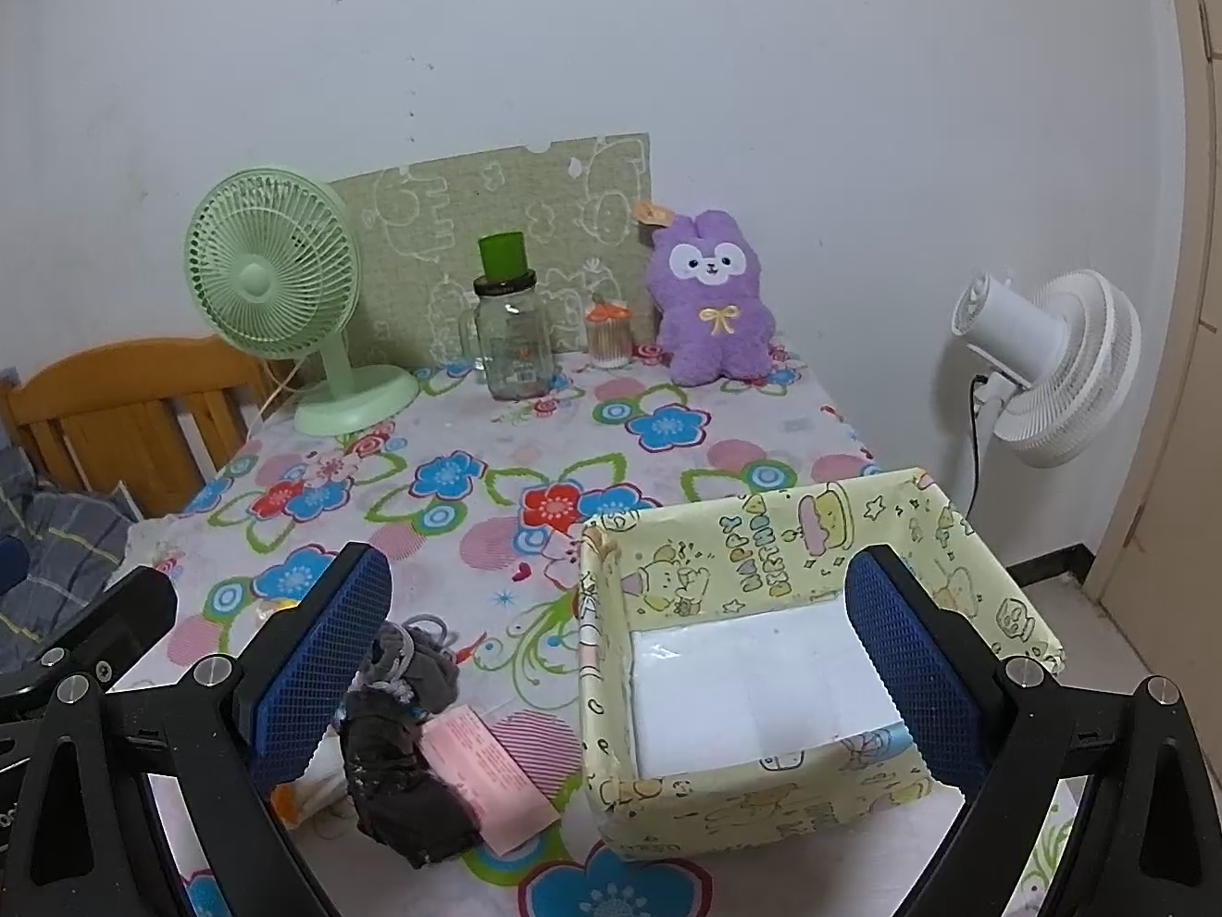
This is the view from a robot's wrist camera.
Operator: Suppose a toy car drives from the white fan at pixel (x=1066, y=350) straight to the photo's right side. Does it have to cross the middle of the photo?
Robot: no
Operator: If I flick the green fan at pixel (x=268, y=245) sideways toward whichever left-or-right border of the image is farthest, does it go right or left?
Robot: right
Operator: Suppose the green fan at pixel (x=268, y=245) and the purple plush rabbit swapped positions. From the camera's view, which side of the purple plush rabbit would the green fan at pixel (x=268, y=245) sit on, left or right?
Robot: right
Operator: Which side should I shove the white fan at pixel (x=1066, y=350) from, left or right, so it slides out of the frame across the closer side edge?
Robot: left
